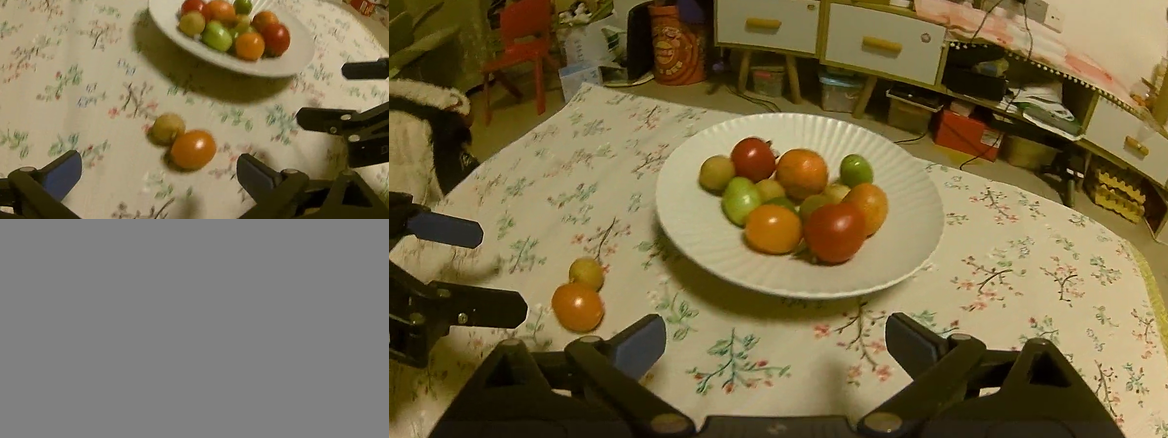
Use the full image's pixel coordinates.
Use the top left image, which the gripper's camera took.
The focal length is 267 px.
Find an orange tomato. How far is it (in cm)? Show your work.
Pixel: (192, 149)
Endpoints: (174, 164), (211, 135)
Span in the image = sqrt((211 - 174)^2 + (164 - 135)^2) = 47 px
Actual span: about 3.6 cm
Distance = focal length * actual span / span in the image = 267 * 3.6 / 47 = 20.5 cm
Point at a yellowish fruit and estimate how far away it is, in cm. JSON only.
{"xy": [167, 128], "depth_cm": 20.8}
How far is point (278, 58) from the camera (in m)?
0.284
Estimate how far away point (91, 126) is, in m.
0.220
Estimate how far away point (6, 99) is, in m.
0.225
